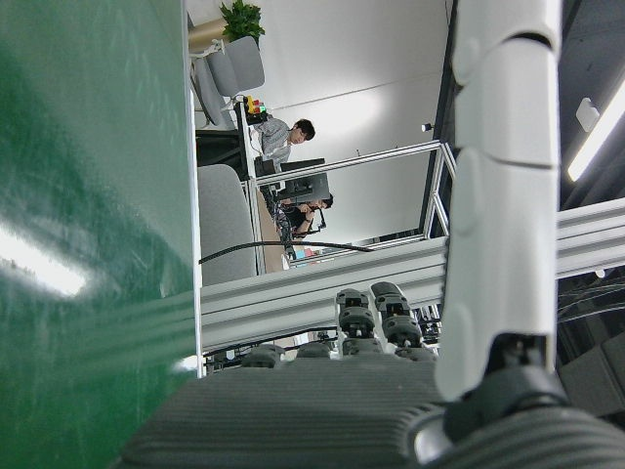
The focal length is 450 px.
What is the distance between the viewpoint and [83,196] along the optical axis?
19.5 centimetres

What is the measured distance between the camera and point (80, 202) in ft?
0.630

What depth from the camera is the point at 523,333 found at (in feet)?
0.197

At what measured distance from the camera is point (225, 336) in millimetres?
450

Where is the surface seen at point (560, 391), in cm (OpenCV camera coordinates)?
(3.3, 2.0, 6.0)

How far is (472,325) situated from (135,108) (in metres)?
0.281

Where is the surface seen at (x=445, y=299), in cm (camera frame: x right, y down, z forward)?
(2.0, 0.9, 7.0)

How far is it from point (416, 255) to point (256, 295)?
17.1 centimetres

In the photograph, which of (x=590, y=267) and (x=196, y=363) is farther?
(x=590, y=267)

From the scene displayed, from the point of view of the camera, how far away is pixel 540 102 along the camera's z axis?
0.065 m

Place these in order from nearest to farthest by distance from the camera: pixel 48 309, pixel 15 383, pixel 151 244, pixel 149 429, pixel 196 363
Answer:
1. pixel 149 429
2. pixel 15 383
3. pixel 48 309
4. pixel 151 244
5. pixel 196 363

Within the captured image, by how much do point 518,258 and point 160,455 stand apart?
66mm

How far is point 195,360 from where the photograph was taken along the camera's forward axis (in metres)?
0.323

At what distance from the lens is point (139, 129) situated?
11.39 inches

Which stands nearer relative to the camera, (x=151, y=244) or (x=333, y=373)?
(x=333, y=373)

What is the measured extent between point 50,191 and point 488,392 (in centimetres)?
16.7

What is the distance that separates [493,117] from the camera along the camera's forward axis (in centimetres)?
6.6

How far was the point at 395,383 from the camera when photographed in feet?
0.296

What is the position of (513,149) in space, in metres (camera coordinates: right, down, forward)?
(0.028, -0.013, 0.064)

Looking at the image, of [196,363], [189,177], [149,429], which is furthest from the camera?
[189,177]

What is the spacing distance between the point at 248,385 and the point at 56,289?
10.3 centimetres

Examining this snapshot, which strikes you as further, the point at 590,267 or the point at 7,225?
the point at 590,267

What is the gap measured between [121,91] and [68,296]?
6.05 inches
